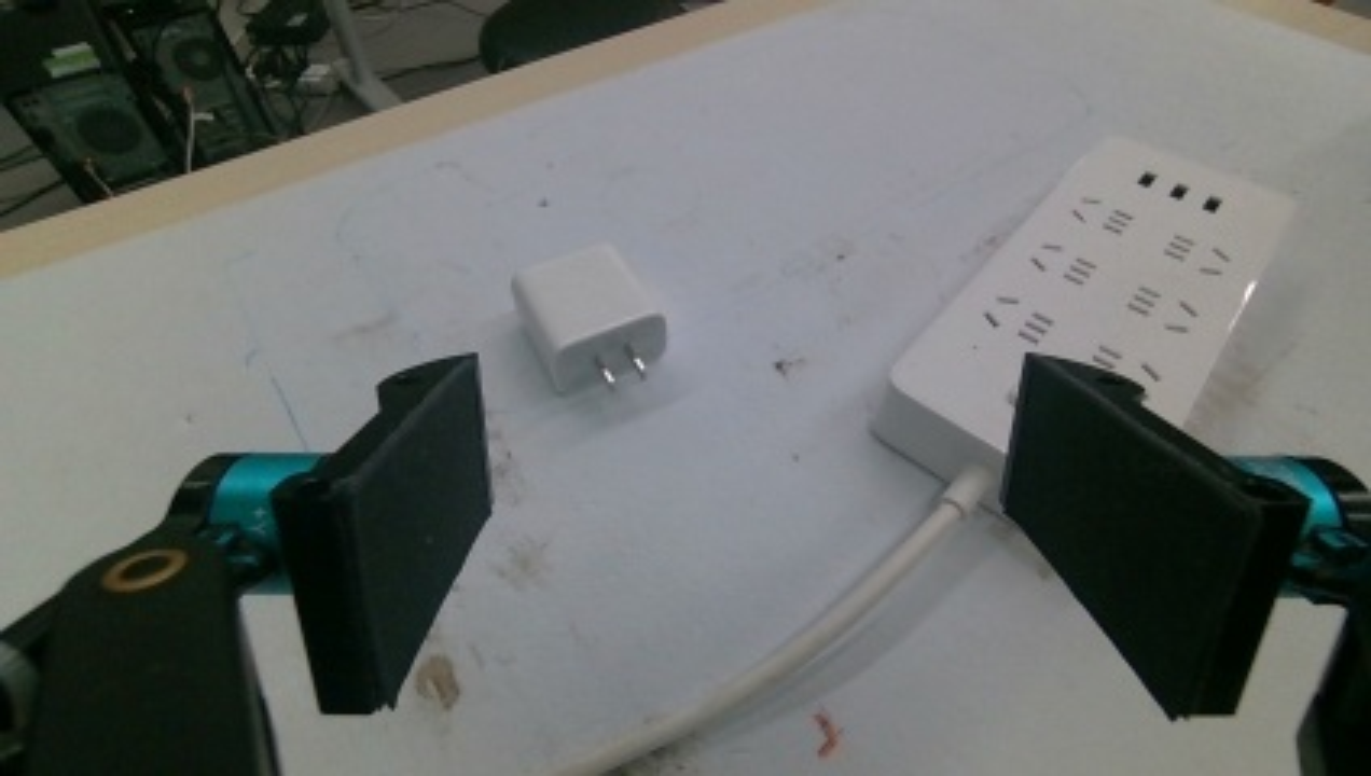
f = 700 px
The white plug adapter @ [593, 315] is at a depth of ten inches.
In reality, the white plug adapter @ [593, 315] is two inches wide.
